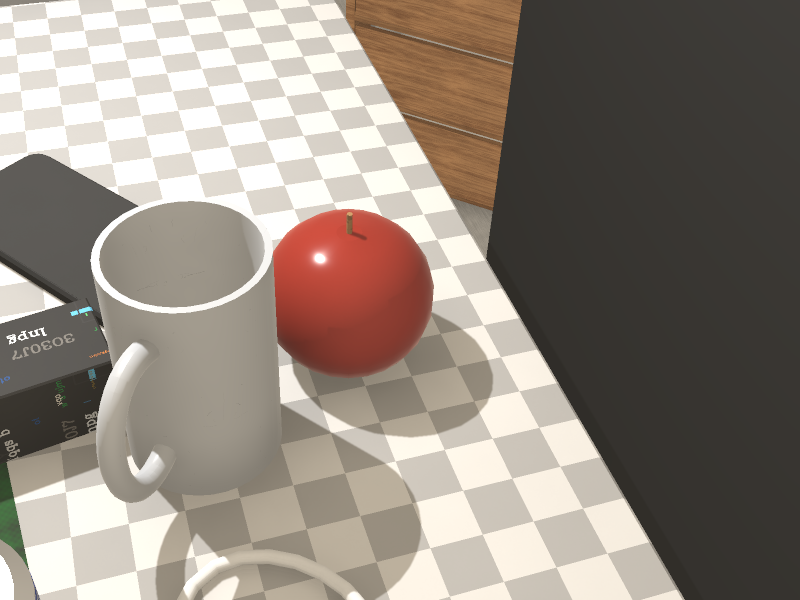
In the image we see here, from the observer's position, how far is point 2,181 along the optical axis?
0.559 m

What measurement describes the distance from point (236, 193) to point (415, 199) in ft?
0.332

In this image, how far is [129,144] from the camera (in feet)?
1.982

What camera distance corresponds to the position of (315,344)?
1.433ft

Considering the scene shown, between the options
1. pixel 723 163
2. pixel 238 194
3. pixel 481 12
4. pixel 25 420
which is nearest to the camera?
pixel 25 420

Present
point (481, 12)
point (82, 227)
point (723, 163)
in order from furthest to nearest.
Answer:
point (481, 12) → point (723, 163) → point (82, 227)

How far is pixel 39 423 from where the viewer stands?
0.426 m

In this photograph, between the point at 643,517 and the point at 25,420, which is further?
the point at 643,517

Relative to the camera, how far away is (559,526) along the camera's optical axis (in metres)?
0.422

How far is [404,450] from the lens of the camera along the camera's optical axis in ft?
1.467

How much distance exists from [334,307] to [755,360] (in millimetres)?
326

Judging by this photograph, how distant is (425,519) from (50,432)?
16.3 cm

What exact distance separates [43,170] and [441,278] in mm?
232

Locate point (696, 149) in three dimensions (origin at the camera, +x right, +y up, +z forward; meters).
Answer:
(0.190, 0.097, 0.655)

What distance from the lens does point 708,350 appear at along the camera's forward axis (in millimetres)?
685

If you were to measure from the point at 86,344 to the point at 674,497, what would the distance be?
0.495 metres

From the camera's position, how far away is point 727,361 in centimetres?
66.5

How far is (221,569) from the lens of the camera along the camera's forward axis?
15.57 inches

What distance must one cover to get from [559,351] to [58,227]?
51.4cm

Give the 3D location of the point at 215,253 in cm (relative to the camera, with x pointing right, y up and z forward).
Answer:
(-7.5, 1.9, 41.6)

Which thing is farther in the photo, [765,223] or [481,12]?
[481,12]

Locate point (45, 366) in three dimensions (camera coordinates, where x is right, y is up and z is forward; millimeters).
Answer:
(-146, -27, 420)

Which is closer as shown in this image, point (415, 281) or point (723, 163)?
point (415, 281)
